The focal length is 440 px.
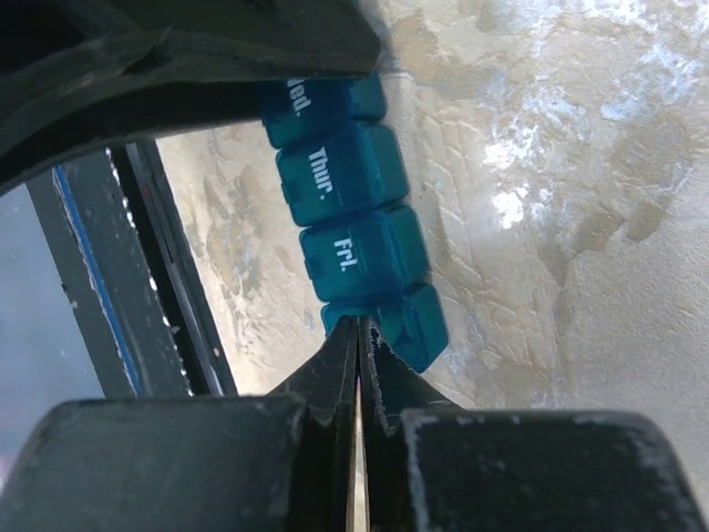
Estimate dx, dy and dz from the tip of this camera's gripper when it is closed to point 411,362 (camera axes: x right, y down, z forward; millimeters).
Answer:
(18, 13, 1)

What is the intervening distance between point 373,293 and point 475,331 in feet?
0.133

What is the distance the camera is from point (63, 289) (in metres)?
0.319

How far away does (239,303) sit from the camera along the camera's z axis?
0.739ft

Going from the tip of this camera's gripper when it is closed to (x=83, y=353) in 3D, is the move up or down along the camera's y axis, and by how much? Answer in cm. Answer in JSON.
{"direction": "down", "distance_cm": 4.4}

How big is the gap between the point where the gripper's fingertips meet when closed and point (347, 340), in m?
0.033

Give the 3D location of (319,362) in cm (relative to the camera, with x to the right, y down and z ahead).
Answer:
(-1.0, 2.1, 10.0)

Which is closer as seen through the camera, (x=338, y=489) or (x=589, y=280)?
(x=338, y=489)

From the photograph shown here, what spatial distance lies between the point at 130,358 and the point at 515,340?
25.8cm

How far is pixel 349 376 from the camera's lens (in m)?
0.092

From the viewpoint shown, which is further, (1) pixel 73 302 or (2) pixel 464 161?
(1) pixel 73 302

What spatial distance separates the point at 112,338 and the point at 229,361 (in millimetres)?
113

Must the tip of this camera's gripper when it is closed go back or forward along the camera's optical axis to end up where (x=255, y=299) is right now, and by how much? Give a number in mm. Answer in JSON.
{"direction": "forward", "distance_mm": 68}

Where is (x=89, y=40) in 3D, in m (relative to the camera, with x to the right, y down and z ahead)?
(-0.041, -0.035, 0.065)

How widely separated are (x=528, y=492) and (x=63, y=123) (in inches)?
5.20

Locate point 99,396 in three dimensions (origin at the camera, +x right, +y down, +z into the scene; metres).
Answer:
(-0.206, 0.096, 0.337)

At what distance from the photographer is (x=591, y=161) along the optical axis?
0.402 ft

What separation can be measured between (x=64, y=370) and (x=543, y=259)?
0.389 m

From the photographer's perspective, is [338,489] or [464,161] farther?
[464,161]

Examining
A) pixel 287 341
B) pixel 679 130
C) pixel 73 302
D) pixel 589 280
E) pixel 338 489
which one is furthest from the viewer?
pixel 73 302

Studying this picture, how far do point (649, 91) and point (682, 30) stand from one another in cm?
1.4

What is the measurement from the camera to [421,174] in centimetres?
15.1

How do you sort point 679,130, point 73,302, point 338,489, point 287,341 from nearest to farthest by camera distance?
point 338,489
point 679,130
point 287,341
point 73,302

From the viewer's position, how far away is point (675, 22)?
0.344ft

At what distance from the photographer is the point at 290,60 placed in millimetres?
105

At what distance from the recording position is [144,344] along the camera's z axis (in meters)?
0.281

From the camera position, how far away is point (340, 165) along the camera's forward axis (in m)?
0.140
